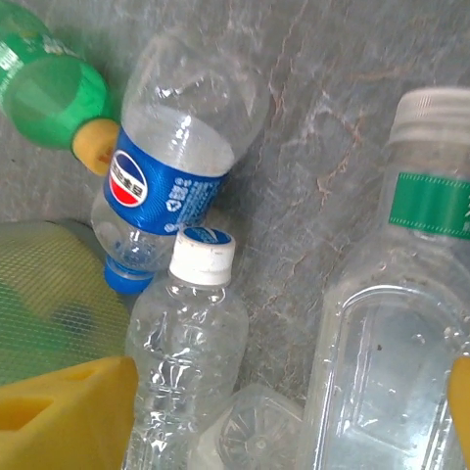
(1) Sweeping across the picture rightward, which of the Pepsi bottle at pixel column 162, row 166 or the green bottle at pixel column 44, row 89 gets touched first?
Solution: the green bottle
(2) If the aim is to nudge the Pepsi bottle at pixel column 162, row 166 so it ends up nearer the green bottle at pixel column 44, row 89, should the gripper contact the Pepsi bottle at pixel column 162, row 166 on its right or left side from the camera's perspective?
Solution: right
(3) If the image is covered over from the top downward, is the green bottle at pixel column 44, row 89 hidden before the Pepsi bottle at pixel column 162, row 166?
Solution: yes
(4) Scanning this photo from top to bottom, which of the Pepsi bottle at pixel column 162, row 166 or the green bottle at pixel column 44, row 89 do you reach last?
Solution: the Pepsi bottle
